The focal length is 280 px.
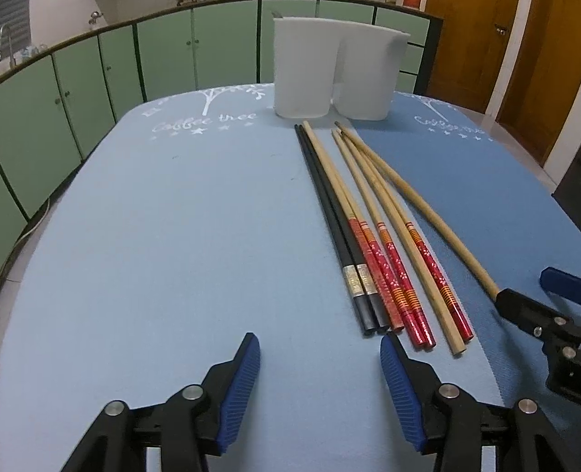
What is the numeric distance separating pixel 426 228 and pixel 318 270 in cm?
9.0

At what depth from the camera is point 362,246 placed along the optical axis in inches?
6.50

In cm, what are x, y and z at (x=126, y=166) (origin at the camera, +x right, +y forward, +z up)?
(-16.9, 24.6, 7.4)

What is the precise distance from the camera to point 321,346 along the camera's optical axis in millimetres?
126

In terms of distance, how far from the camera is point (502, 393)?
0.099m

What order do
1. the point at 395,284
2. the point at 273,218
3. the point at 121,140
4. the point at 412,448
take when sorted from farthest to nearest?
the point at 121,140
the point at 273,218
the point at 395,284
the point at 412,448

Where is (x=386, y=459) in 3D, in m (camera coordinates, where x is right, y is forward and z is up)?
(0.039, 0.086, -0.095)

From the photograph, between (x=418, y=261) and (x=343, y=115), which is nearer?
(x=418, y=261)

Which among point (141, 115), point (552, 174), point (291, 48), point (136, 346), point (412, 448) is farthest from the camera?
point (552, 174)

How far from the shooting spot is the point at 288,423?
100 millimetres

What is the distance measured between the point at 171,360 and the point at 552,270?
0.258 m

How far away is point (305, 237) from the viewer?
0.176 metres

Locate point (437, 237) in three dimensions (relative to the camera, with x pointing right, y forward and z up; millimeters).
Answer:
(103, 178, 1)

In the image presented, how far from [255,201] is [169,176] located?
0.090 meters

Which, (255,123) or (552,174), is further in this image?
(552,174)

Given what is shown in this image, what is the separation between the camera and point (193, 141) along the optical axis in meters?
0.271

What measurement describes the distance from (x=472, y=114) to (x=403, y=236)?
2723mm

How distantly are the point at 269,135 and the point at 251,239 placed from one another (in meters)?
0.144

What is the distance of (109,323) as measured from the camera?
0.431 ft

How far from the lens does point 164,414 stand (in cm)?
6.2

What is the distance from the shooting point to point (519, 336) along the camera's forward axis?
0.398ft

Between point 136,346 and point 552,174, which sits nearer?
point 136,346

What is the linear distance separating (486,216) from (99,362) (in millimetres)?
301
